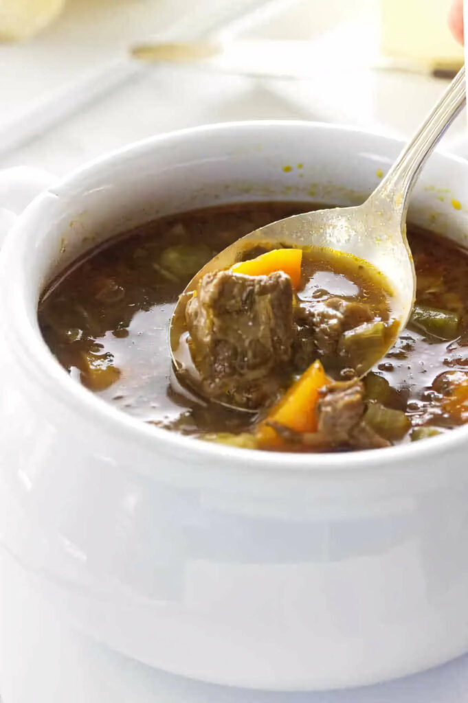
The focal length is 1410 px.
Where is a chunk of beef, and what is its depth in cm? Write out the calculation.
Pixel: (240, 335)
Opposite edges: (239, 404), (243, 276)
Span in the image = sqrt((243 - 239)^2 + (404 - 276)^2) = 128 px
Physical span ≈ 2.6 cm
Depth = focal length * physical span / span in the image = 1410 * 2.6 / 128 = 28.6 cm
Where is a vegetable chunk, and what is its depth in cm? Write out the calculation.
Pixel: (273, 264)
Opposite edges: (231, 266), (300, 263)
Span in the image = sqrt((300 - 231)^2 + (266 - 263)^2) = 69 px
Physical span ≈ 1.6 cm
Depth = focal length * physical span / span in the image = 1410 * 1.6 / 69 = 32.7 cm
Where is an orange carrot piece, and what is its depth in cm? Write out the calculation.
Pixel: (296, 406)
Opposite edges: (264, 444), (324, 371)
Span in the image = sqrt((324 - 264)^2 + (444 - 371)^2) = 94 px
Physical span ≈ 1.9 cm
Depth = focal length * physical span / span in the image = 1410 * 1.9 / 94 = 28.5 cm
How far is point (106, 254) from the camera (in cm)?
33.4
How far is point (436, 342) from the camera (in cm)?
31.0
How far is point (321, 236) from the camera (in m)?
0.333
